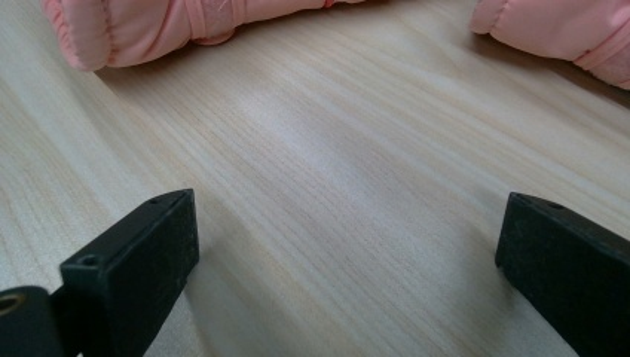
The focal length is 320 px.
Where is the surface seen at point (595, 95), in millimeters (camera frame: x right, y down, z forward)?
(111, -33, 127)

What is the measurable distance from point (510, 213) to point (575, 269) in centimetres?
2.0

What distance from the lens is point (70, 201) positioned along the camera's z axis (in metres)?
0.107

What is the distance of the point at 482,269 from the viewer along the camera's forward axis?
3.79 inches

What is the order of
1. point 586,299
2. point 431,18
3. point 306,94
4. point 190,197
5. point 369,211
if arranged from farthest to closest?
point 431,18, point 306,94, point 369,211, point 190,197, point 586,299

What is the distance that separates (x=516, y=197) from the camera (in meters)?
0.080

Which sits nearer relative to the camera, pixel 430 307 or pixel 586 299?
pixel 586 299

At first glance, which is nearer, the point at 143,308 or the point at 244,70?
the point at 143,308

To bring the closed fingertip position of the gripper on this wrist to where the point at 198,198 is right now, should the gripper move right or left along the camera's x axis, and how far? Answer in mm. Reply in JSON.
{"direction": "left", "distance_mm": 47}

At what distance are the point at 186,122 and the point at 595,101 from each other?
0.519ft

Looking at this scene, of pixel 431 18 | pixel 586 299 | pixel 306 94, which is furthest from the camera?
pixel 431 18

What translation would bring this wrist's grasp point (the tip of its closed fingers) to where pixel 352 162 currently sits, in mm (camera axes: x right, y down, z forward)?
(5, -14, 1)

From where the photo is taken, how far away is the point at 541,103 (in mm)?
125

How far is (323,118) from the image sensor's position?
12.2 centimetres

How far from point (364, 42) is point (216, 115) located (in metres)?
0.072

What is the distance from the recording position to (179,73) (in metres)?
0.133

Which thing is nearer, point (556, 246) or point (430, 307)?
point (556, 246)

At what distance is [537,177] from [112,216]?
5.64 inches

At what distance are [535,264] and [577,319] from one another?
13 mm

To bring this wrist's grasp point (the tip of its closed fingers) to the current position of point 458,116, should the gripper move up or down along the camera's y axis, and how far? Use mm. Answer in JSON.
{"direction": "up", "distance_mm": 32}

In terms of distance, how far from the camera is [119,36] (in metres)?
0.102

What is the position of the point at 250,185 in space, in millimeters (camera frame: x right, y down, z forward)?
(-21, 2, 109)

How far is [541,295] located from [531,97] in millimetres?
87

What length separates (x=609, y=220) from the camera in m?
0.103

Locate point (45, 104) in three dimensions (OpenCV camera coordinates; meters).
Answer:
(-0.106, -0.029, 0.126)

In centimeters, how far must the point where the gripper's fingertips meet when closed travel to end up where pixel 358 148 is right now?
2.1

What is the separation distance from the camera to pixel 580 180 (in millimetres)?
110
